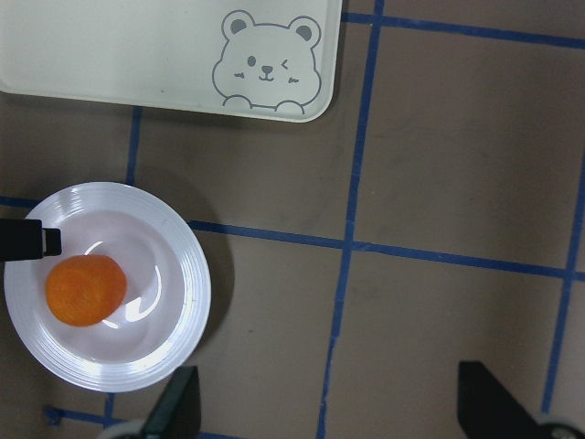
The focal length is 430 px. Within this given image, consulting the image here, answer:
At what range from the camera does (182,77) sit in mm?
458

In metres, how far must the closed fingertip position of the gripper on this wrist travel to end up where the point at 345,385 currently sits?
0.34

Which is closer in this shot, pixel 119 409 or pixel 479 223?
pixel 479 223

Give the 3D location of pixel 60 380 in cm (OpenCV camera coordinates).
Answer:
(-27.3, 18.8, 49.5)

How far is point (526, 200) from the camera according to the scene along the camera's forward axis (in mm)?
451

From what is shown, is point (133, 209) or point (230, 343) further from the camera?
point (230, 343)

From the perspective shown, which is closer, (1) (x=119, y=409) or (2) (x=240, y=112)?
(2) (x=240, y=112)

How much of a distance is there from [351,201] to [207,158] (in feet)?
0.54

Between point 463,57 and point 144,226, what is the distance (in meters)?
0.38

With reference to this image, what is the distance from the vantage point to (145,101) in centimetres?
46.1

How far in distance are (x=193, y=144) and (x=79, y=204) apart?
0.13 meters

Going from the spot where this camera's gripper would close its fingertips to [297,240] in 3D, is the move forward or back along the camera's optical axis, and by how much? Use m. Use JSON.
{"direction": "forward", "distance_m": 0.306}

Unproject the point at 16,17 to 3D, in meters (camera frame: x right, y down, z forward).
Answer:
(-0.305, -0.221, 0.462)

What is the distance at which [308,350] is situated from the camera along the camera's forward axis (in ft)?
1.55

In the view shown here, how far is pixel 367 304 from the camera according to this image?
0.47 meters

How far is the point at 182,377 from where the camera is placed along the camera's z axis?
5.37 inches

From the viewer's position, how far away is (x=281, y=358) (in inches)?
18.75

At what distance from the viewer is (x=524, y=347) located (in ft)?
1.51

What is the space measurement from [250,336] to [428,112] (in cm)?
31.0

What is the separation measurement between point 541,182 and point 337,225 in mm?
219

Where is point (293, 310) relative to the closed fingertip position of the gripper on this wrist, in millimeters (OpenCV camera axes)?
(-12, 43, 312)

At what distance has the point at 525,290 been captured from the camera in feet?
1.50

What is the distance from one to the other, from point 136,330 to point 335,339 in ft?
0.73

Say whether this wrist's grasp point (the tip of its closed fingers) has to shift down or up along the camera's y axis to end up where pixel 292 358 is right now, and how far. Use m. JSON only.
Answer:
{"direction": "down", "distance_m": 0.098}

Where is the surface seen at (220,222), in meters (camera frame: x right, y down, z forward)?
(-0.081, 0.003, 0.469)
